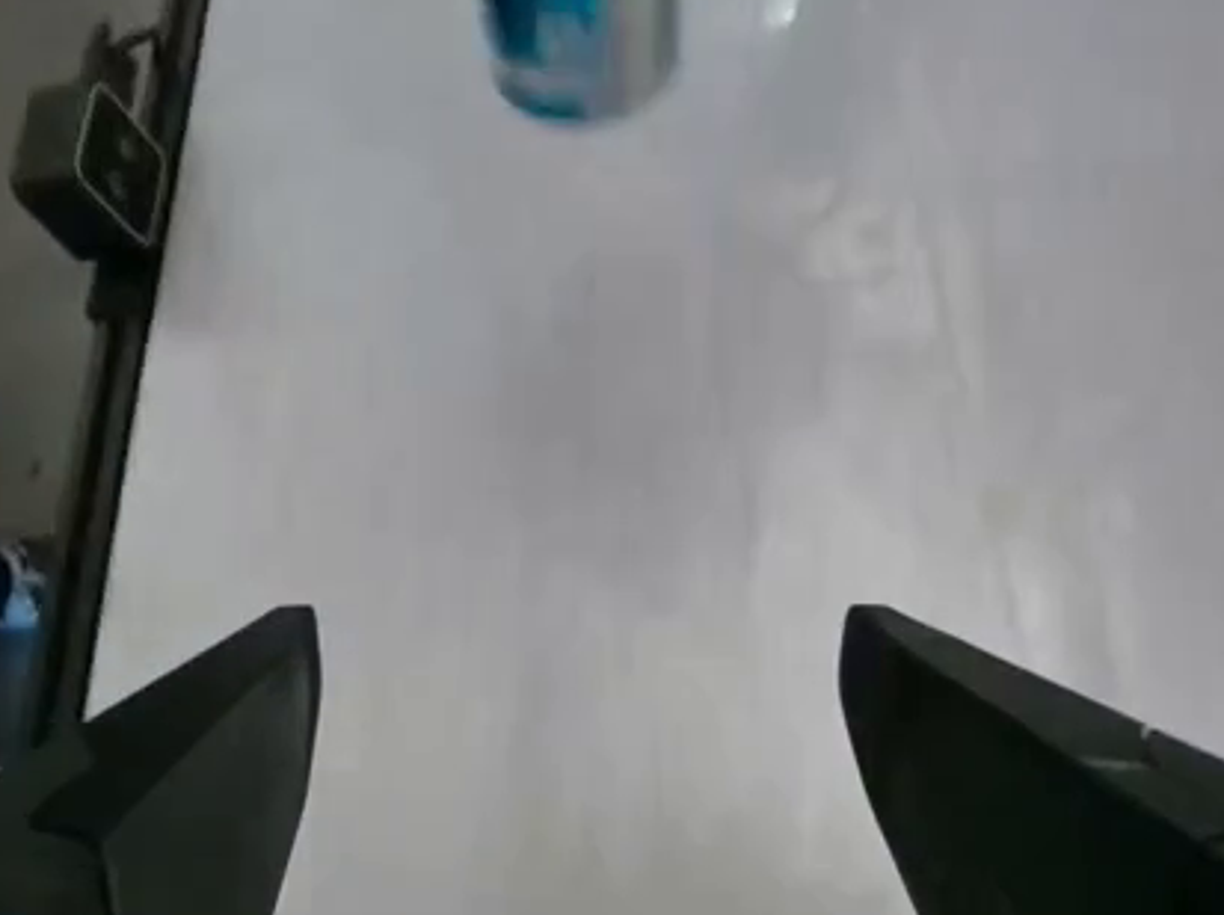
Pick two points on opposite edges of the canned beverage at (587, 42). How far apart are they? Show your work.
Actual size ~ 4.9 cm
Endpoints: (493, 42), (677, 42)
Apparent size = 677 - 493 = 184 px
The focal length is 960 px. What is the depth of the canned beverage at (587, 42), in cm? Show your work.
Distance from the camera = focal length * actual size / apparent size = 960 * 4.9 / 184 = 25.6 cm
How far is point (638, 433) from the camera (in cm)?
30.5
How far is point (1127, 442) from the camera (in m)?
0.28
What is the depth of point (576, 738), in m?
0.27
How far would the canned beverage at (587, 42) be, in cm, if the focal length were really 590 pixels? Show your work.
Distance from the camera = focal length * actual size / apparent size = 590 * 4.9 / 184 = 15.7 cm
